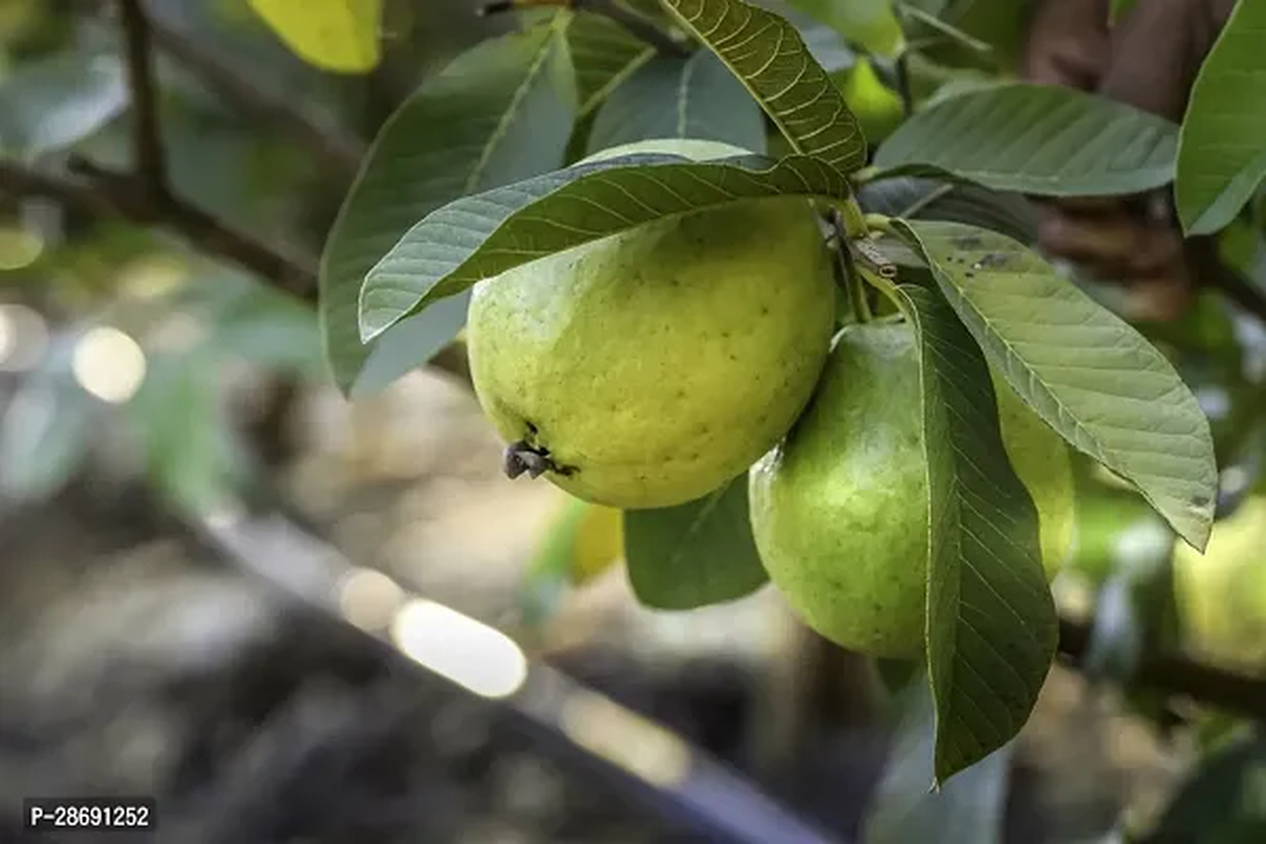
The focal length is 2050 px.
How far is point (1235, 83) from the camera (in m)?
0.438
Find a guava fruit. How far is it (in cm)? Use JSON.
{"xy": [657, 349], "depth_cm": 41.1}
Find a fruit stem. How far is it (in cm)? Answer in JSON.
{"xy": [849, 271], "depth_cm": 45.4}
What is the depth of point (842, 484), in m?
0.431
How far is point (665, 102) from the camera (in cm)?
49.6
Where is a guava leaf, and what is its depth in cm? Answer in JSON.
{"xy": [975, 551], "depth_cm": 40.4}
